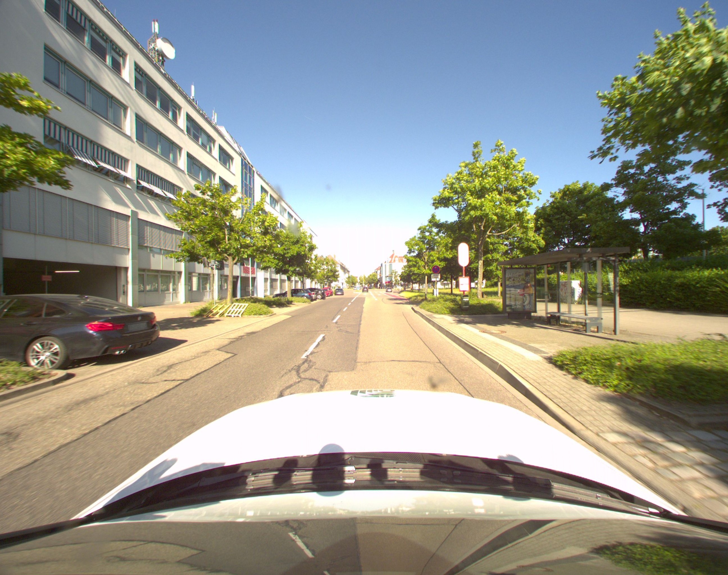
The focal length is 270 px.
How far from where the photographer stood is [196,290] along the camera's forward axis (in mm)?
26297

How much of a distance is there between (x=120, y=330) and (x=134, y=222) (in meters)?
18.1

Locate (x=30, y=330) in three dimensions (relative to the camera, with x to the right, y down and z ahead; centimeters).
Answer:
(-628, 81, 505)

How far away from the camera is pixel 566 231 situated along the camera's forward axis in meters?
25.1

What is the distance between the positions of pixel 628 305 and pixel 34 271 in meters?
36.4

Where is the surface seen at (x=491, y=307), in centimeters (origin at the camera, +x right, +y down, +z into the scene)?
(595, 106, 1330)

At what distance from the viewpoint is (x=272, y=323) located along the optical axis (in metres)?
11.9

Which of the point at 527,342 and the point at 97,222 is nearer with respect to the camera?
the point at 527,342

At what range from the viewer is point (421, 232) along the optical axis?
87.6ft

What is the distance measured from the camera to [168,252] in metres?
22.3

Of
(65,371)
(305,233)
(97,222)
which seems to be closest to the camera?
(65,371)

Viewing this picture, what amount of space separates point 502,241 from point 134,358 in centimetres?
2912

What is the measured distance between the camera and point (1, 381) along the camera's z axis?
4053mm

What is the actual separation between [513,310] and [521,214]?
579cm

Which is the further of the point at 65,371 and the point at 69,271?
the point at 69,271

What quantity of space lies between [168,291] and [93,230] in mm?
7524

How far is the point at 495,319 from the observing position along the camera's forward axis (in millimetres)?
11238

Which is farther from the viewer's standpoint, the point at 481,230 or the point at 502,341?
the point at 481,230

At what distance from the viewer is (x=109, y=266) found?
18445 mm

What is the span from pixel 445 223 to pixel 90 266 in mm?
23951

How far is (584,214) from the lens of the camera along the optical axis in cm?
2106

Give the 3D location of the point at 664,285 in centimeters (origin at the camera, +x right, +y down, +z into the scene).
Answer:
(1367, 0, 1259)

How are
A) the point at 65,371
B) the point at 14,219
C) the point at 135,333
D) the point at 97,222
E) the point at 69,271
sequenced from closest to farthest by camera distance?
the point at 65,371, the point at 135,333, the point at 14,219, the point at 97,222, the point at 69,271
